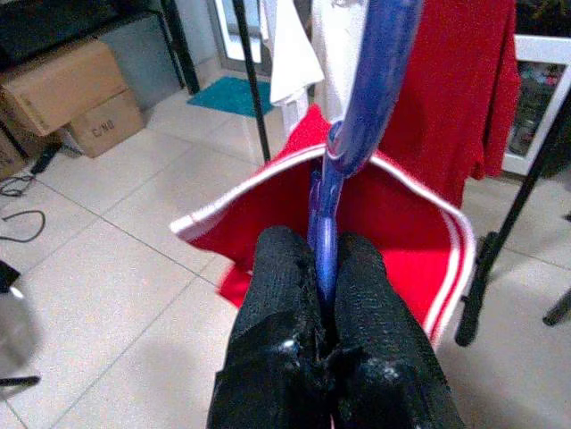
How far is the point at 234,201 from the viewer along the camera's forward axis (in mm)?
107

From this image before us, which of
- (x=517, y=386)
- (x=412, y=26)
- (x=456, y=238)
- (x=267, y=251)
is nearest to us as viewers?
(x=412, y=26)

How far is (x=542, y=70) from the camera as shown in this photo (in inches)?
42.58

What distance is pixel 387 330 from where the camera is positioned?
0.059 meters

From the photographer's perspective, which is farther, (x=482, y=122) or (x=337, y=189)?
(x=482, y=122)

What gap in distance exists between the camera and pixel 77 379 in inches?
37.52

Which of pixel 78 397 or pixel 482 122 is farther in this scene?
pixel 78 397

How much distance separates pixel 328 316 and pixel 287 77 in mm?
669

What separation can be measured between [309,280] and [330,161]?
2.3cm

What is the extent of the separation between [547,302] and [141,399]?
1.089m

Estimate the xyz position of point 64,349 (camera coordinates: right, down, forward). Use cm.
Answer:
(-62.4, 39.3, 102.3)

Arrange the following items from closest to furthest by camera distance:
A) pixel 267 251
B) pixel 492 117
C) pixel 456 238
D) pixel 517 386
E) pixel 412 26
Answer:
pixel 412 26 < pixel 267 251 < pixel 456 238 < pixel 492 117 < pixel 517 386

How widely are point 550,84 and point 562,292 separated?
61.8 cm

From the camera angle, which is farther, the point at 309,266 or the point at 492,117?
the point at 492,117

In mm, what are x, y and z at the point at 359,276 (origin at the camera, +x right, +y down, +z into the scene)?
(15, 13, 71)

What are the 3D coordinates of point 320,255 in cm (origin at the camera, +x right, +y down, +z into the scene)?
(0.8, 1.0, 7.8)

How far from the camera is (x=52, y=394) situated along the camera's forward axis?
0.938 metres

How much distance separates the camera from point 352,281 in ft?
0.230

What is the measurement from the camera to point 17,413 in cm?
92.4

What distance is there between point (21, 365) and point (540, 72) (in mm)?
1735

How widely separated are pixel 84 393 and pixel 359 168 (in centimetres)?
111.3

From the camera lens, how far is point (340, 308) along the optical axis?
6.6cm

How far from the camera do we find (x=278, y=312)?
0.201 ft
